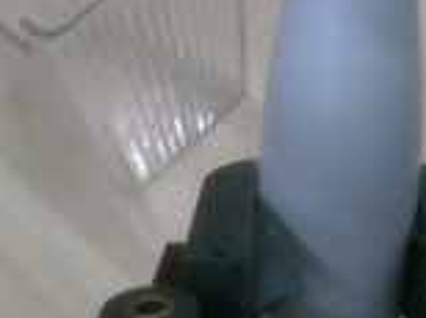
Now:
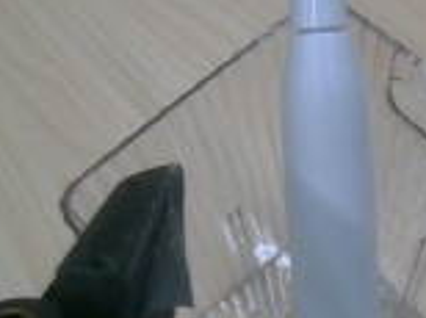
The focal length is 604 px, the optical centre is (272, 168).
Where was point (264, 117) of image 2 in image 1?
out of view
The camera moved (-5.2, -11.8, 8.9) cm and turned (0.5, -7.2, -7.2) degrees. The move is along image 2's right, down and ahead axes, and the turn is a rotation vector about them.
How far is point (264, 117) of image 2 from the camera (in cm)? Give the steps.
Same point in image 1: out of view, so can't triangulate
Estimated depth ~ 17.9 cm
